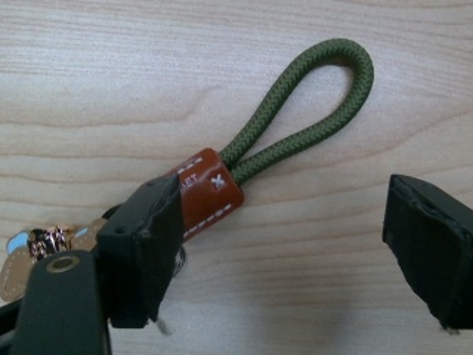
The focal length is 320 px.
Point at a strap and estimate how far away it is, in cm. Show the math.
Position in the image: (342, 49)
Endpoints: (233, 178), (363, 49)
Span in the image = sqrt((363 - 233)**2 + (178 - 49)**2) = 183 px
Actual span ~ 6.6 cm
Distance = focal length * actual span / span in the image = 320 * 6.6 / 183 = 11.5 cm
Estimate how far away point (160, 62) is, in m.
0.12
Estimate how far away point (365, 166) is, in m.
0.13
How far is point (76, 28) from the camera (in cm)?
11.9
